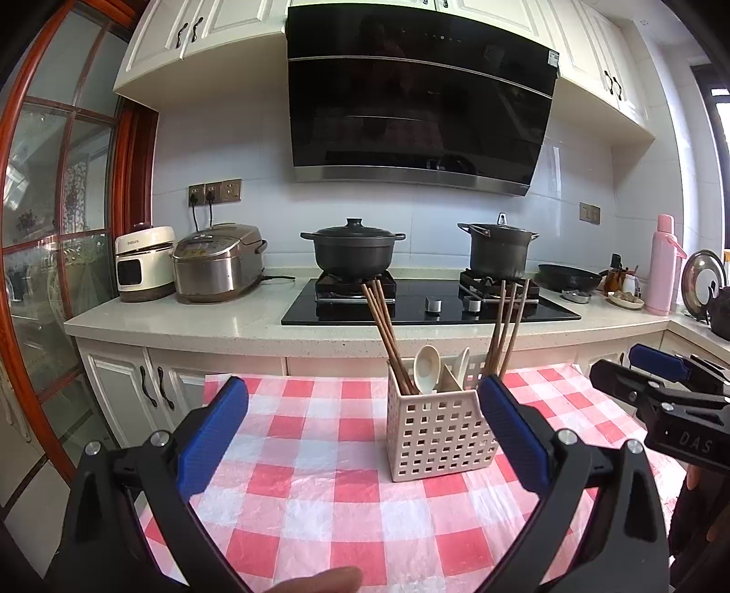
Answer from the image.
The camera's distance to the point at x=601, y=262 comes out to 112.2 centimetres.
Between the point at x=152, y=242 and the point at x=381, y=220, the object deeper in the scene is the point at x=381, y=220.
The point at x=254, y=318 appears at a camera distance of 63.1 centimetres.
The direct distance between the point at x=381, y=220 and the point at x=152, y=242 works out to 83.8 centimetres.
